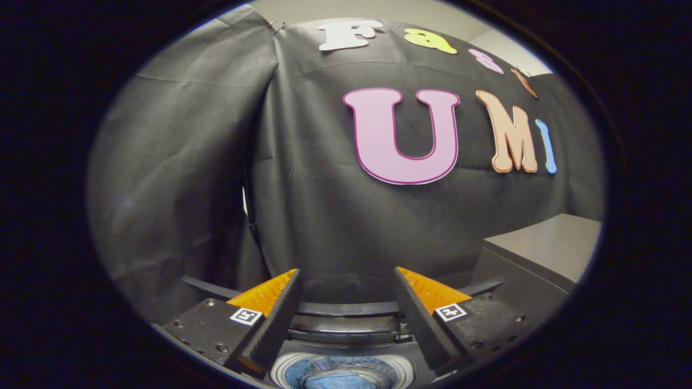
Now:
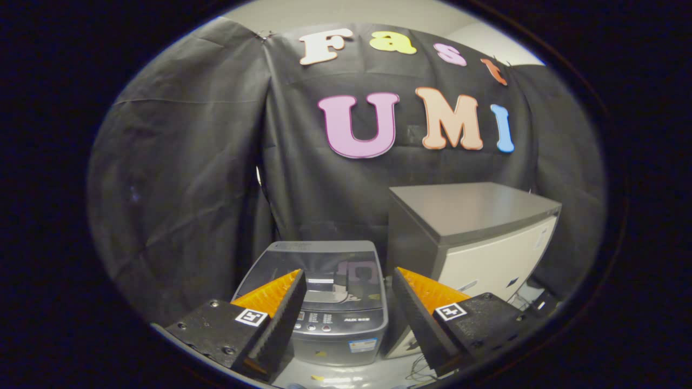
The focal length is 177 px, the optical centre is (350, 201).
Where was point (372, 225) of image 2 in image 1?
hidden
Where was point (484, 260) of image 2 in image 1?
out of view
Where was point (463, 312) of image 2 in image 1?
on the gripper
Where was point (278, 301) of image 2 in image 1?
on the gripper
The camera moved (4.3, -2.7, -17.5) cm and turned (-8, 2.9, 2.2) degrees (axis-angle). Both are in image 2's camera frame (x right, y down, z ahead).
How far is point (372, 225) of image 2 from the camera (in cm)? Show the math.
Match in image 1: hidden, so can't triangulate
Depth by eye ≈ 58.1 cm
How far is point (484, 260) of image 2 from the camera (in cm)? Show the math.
Match in image 1: out of view, so can't triangulate
Depth by eye ≈ 21.3 cm
